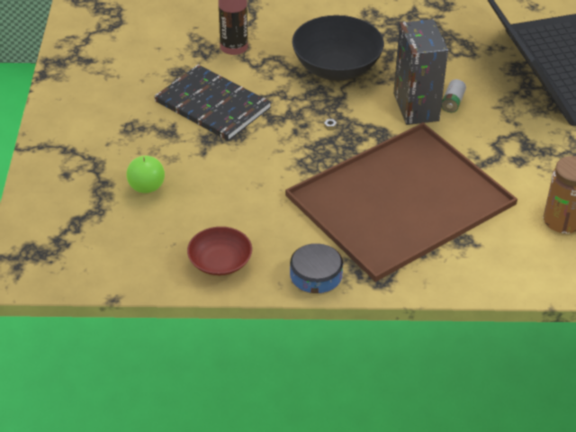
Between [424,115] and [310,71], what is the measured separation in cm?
23.9

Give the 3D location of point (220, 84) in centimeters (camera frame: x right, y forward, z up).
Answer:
(-12.7, 227.2, 24.9)

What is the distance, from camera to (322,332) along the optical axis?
9.714 feet

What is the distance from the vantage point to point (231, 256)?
1.965 m

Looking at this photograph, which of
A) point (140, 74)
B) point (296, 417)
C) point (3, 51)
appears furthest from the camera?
point (3, 51)

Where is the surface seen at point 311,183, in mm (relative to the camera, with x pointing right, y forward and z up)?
(41, 2093, 57)

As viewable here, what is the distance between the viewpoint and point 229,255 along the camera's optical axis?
1966mm

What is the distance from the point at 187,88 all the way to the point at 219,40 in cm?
17.7

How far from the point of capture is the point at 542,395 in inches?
111.34

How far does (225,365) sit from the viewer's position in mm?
2885

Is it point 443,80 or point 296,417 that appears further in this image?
point 296,417

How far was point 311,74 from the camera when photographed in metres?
2.317

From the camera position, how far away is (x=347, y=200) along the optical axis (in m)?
2.062

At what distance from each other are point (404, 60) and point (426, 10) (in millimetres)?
351

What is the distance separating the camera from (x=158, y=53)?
236.1cm

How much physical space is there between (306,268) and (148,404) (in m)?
1.029

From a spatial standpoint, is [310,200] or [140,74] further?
[140,74]
